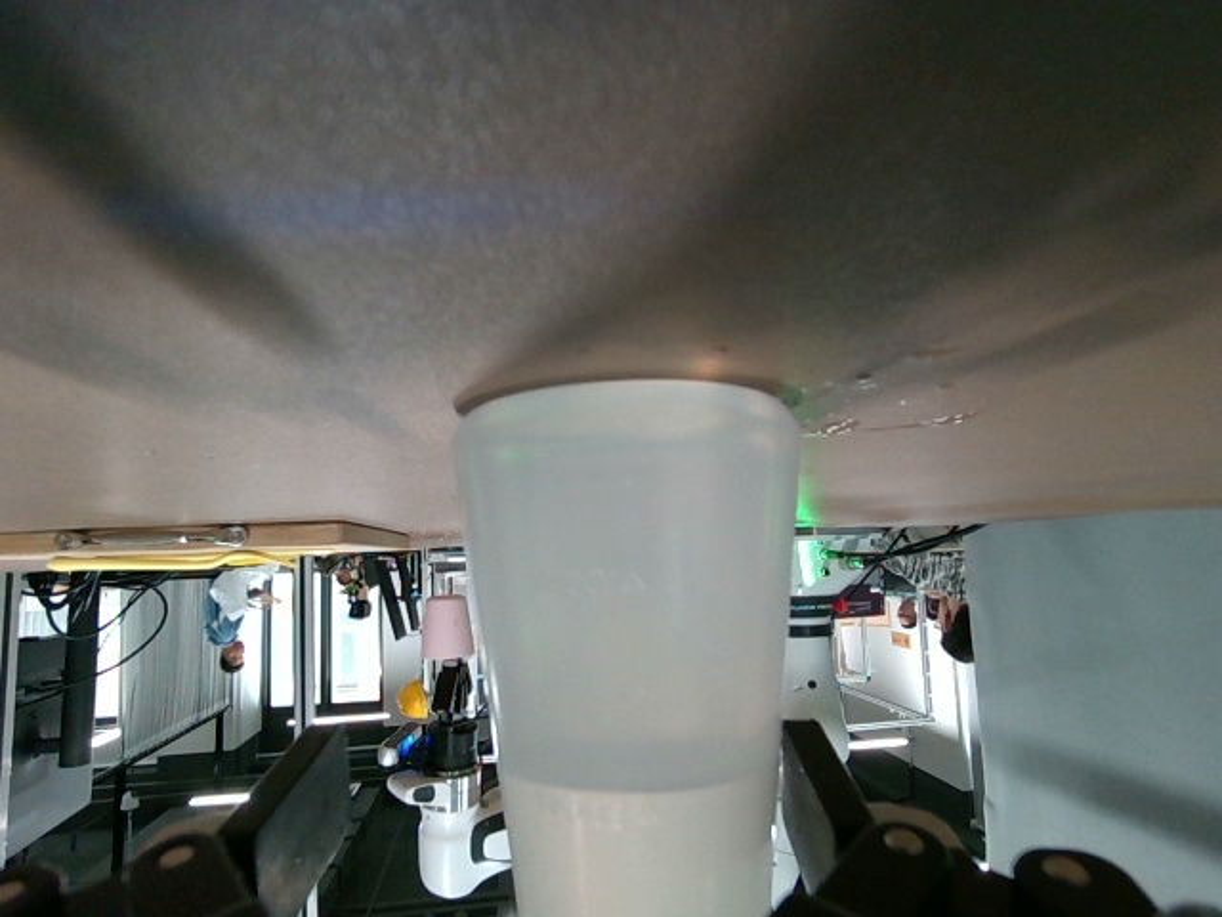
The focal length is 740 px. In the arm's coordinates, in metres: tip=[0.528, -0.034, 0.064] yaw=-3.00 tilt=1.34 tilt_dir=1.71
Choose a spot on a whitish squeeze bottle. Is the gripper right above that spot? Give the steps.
Whitish squeeze bottle: pixel (631, 610)
Going straight down, the gripper lands at: (561, 425)
Offset right in the image: about 0.014 m
Offset up in the image: about 0.043 m (measured parallel to the ground, though from here the point appears below the landing spot)
Image right, in the arm's axes = (cos(yaw), sin(yaw)) = (cos(-3.00), sin(-3.00)) = (-0.990, -0.141)
Image up, in the arm's axes = (-sin(yaw), cos(yaw)) = (0.141, -0.990)
Move = offset right * image right + offset up * image up = 0.014 * (-0.990, -0.141) + 0.043 * (0.141, -0.990) = (-0.008, -0.045) m
New position = tip + move = (0.528, -0.034) + (-0.008, -0.045) = (0.520, -0.079) m
Distance to move = sqrt((-0.008)^2 + (-0.045)^2) = 0.046 m
Lined up (within 0.02 m)? 0.046 >= 0.02, so no
